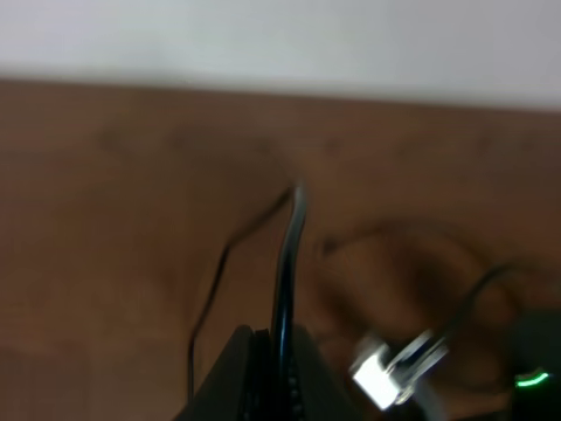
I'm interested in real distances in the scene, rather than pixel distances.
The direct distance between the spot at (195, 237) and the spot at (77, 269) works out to 12.4 cm.
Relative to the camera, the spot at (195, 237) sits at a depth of 41.8 cm.
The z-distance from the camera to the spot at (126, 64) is 48.8 cm.
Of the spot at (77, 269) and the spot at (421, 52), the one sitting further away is the spot at (421, 52).
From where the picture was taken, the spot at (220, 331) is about 38.1 cm away.
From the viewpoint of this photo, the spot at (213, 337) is 37.7 cm away.
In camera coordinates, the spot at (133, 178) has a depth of 43.7 cm.
